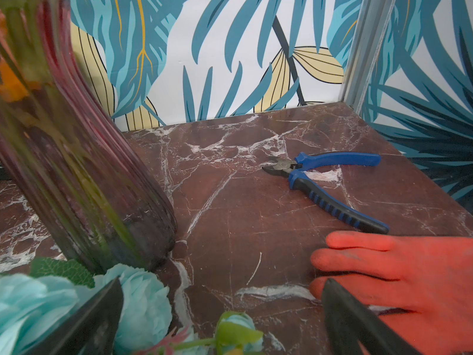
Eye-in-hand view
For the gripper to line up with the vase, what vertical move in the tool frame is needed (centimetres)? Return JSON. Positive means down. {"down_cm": -8.2}
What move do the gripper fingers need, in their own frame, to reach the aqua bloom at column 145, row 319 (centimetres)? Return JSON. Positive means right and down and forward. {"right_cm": -5.2, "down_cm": 5.5, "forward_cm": 1.7}
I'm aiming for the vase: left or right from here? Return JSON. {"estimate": "left"}
